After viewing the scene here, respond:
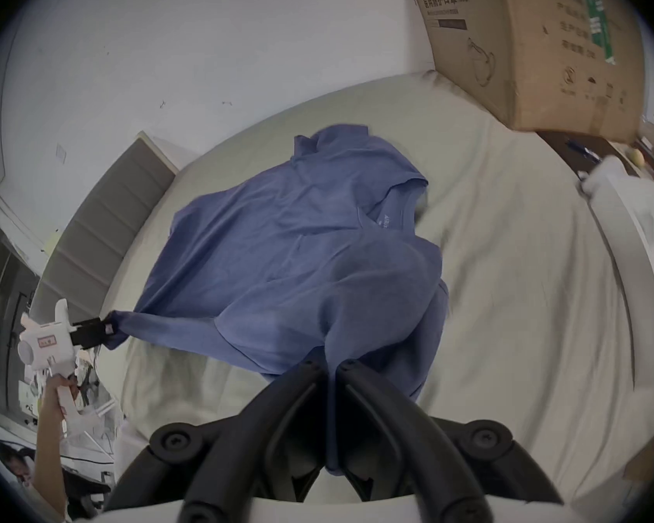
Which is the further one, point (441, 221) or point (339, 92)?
point (339, 92)

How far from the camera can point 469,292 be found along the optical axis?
194mm

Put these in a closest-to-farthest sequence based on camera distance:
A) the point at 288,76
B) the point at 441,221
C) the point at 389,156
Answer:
the point at 441,221, the point at 389,156, the point at 288,76

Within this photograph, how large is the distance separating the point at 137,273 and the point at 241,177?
0.492 meters

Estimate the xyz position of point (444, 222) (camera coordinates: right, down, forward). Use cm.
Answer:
(14.5, -4.8, 24.6)

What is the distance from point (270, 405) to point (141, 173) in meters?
1.423

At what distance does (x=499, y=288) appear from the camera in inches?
7.13

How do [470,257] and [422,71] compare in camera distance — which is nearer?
[470,257]

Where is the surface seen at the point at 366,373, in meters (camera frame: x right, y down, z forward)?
(0.016, 0.045, 0.081)

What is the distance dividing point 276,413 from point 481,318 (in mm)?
204

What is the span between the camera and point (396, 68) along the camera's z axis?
640 millimetres

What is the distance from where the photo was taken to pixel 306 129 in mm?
573

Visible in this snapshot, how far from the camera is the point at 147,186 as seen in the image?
927 millimetres

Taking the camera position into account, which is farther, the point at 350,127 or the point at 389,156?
the point at 350,127

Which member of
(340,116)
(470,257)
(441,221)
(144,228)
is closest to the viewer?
(470,257)

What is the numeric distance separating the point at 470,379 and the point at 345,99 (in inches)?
32.43

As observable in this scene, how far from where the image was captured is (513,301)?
0.169 meters

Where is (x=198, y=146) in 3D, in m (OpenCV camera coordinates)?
(-0.736, -0.651, 1.014)

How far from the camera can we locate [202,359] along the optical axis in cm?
27.7

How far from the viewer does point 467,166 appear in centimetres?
27.9

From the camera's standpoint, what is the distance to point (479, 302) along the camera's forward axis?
0.184 meters

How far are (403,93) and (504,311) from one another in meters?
0.657

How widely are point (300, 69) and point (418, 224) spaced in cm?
89.3
